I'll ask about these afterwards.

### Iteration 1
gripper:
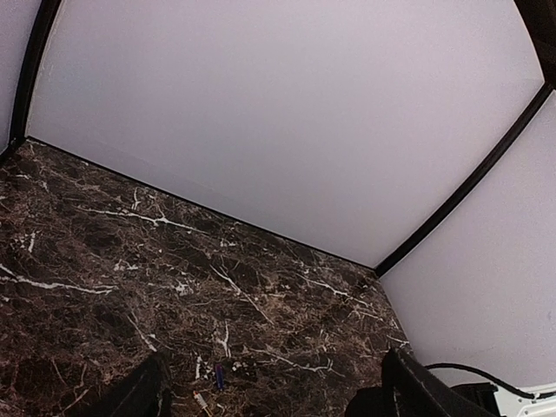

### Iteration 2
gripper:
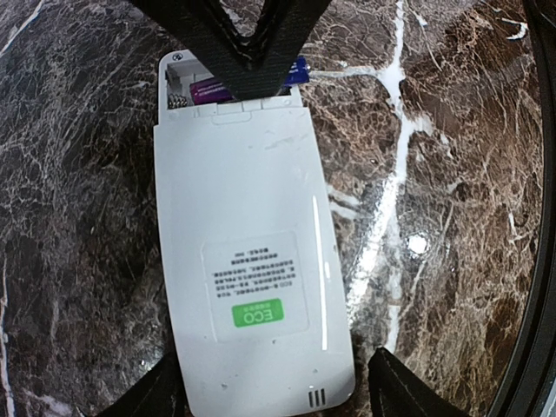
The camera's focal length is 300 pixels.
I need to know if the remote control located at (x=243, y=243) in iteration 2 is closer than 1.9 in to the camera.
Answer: No.
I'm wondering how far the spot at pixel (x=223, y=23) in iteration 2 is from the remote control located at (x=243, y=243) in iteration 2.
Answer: 2.6 in.
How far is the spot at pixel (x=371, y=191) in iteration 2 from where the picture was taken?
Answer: 4.4 in.
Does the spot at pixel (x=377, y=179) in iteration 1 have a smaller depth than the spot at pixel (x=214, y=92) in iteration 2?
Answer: No.
